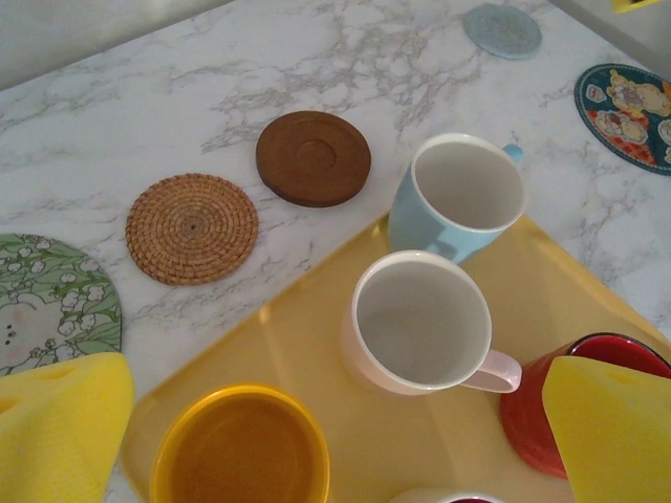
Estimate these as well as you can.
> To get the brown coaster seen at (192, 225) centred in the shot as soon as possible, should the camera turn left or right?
left
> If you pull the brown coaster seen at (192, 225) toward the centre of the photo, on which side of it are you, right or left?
right
